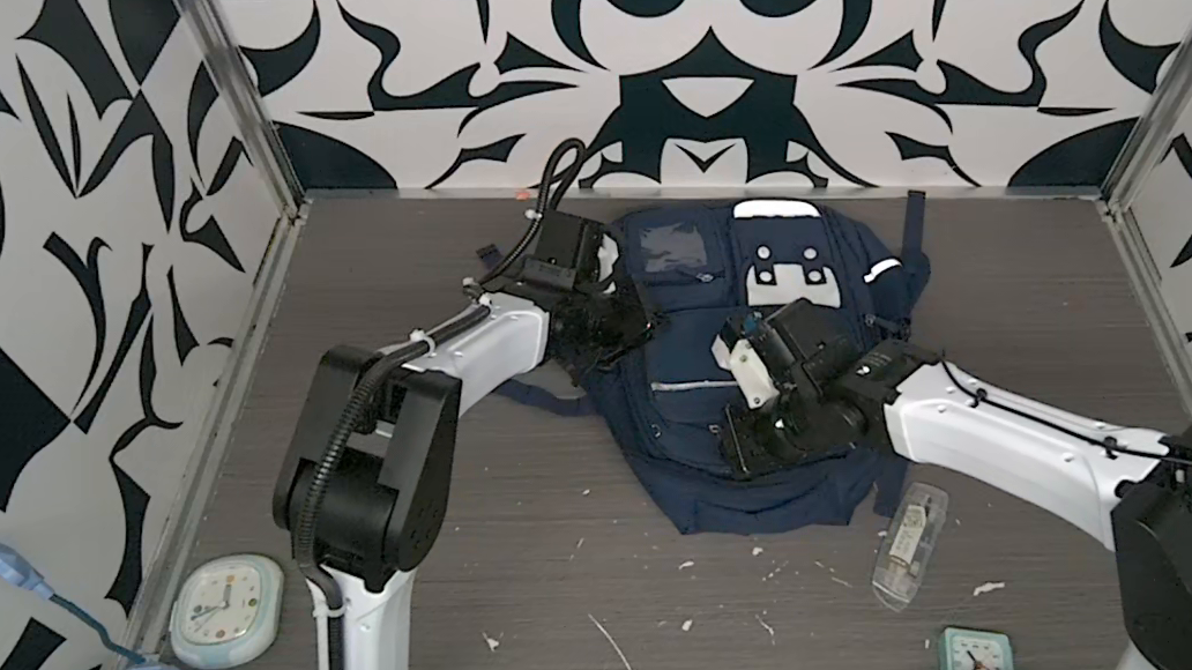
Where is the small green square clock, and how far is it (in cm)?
(967, 653), 82.8 cm
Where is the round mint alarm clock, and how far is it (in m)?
(232, 596), 0.853 m
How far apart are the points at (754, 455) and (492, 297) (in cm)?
27.3
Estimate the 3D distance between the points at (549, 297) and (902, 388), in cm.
30.5
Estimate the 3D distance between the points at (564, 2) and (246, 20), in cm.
38.9
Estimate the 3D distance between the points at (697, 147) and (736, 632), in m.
0.656
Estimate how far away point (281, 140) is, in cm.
121.1
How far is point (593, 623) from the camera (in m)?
0.867
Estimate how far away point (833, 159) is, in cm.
125.8
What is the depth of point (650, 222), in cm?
112.3
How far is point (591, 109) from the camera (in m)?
1.171
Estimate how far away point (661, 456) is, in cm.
91.5
